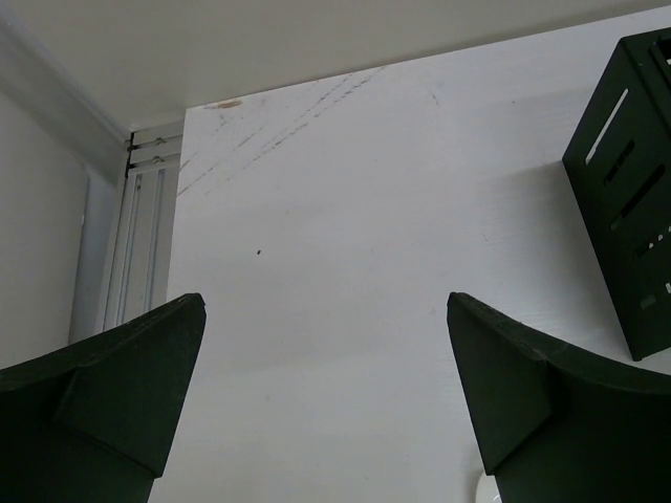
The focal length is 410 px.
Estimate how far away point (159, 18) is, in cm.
39.8
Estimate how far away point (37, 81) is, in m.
0.450
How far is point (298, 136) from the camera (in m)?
0.451
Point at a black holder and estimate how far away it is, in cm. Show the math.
Location: (619, 154)
Edges: (617, 46), (617, 311)
Apparent span = 311 − 46 = 265 px
Physical span ≈ 19.1 cm
Depth = focal length × physical span ÷ apparent span = 410 × 19.1 ÷ 265 = 29.6 cm
